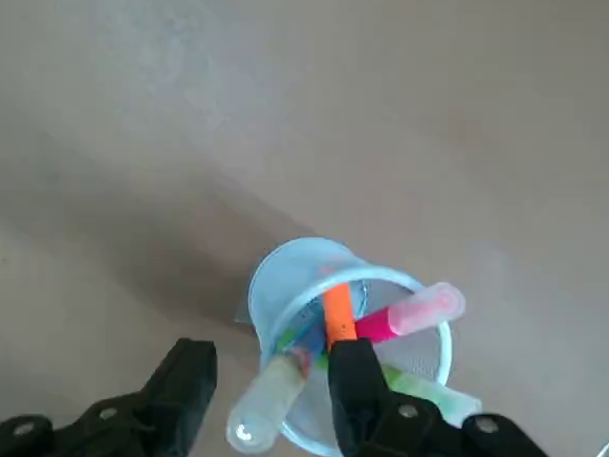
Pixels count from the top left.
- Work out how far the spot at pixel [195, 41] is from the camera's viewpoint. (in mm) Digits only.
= 227
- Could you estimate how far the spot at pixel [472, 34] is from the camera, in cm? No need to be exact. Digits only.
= 26
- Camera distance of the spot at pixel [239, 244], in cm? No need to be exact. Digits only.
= 25
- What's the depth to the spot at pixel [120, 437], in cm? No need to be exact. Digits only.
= 9
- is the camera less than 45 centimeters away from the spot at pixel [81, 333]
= yes
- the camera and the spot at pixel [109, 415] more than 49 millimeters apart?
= yes
